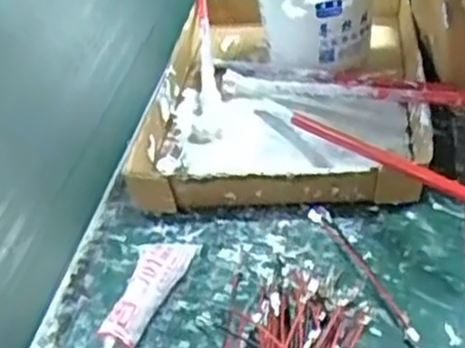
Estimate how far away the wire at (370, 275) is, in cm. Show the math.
Endpoints: (312, 207), (419, 342)
Physical size: about 11.7 cm
Size in pixels = sqrt((419 - 312)^2 + (342 - 207)^2) = 172 px
Focal length: about 720 px
Distance from the camera = focal length * physical size / size in pixels = 720 * 11.7 / 172 = 49.0 cm
